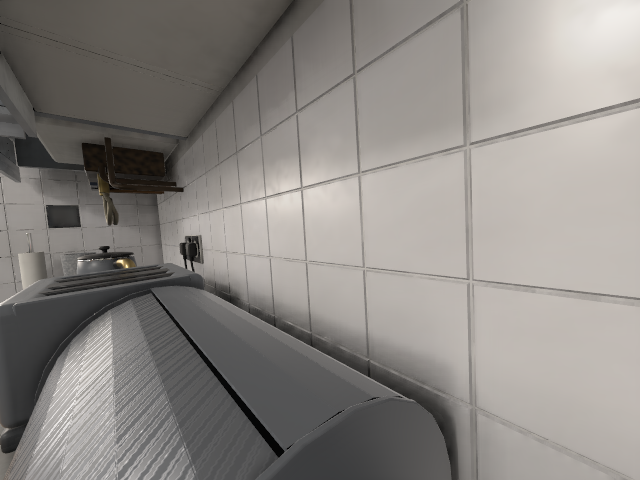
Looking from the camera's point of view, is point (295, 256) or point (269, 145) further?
point (269, 145)

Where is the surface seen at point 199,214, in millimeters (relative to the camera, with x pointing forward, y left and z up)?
(698, 348, 74)

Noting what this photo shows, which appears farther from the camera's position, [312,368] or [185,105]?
[185,105]

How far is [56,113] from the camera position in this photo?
53.6 cm

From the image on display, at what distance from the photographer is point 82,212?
104.5cm

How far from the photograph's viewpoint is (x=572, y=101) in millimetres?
136

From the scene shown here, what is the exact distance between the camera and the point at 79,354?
0.817 feet

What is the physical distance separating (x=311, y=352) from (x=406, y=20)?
28.3 cm

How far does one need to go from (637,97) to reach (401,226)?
0.470 feet

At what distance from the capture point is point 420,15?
0.632 ft

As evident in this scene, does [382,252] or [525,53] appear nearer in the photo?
[525,53]

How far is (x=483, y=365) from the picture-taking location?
0.181 m

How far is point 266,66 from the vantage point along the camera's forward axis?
366 mm

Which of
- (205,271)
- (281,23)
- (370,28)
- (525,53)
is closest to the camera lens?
(525,53)

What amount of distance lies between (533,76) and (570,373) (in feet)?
0.595

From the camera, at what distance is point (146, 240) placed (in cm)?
119.5

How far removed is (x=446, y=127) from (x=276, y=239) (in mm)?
276

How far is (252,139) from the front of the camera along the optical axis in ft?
1.374

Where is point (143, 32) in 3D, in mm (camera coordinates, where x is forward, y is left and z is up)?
(337, 246, 289)

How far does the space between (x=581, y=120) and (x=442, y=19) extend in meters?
0.122

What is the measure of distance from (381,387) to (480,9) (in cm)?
25.8

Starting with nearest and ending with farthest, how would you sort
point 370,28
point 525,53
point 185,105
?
point 525,53 → point 370,28 → point 185,105

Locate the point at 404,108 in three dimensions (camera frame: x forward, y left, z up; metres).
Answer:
(0.209, -0.073, 0.114)
